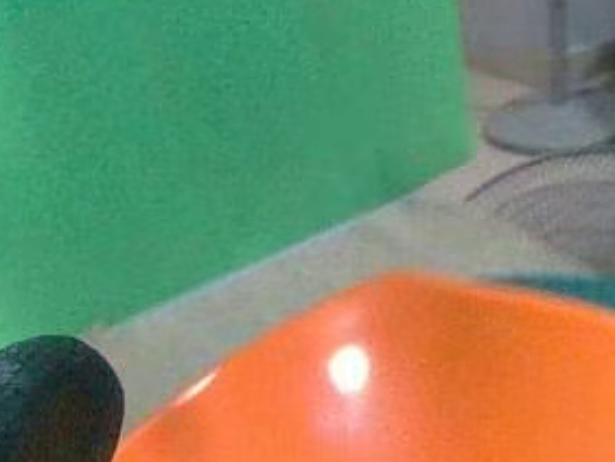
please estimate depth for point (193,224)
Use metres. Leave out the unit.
0.454
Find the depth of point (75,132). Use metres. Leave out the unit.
0.410
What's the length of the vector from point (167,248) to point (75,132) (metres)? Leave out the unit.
0.076
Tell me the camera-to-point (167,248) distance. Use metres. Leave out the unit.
0.452
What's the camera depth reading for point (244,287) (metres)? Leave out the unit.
0.467
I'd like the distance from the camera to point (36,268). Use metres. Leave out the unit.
0.423
